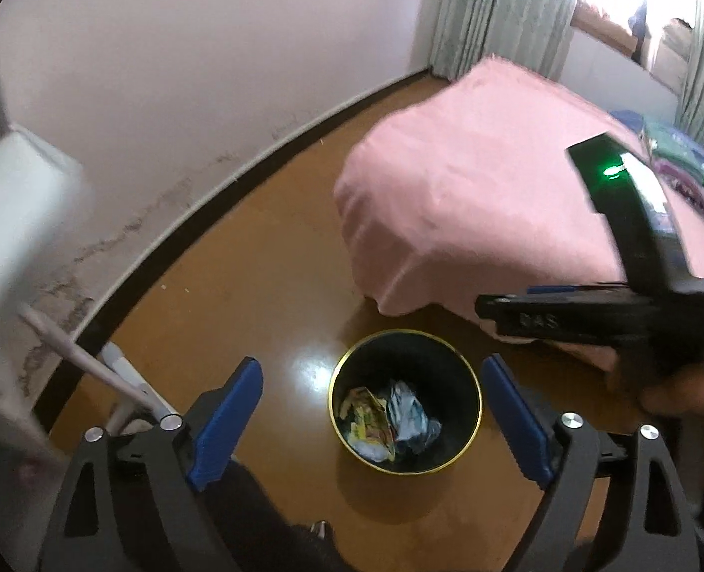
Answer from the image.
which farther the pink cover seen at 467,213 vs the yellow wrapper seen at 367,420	The yellow wrapper.
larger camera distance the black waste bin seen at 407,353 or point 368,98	Point 368,98.
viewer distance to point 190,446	6.8 centimetres.
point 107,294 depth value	65.2 centimetres.
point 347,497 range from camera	53.1 centimetres.
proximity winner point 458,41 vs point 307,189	Point 307,189.
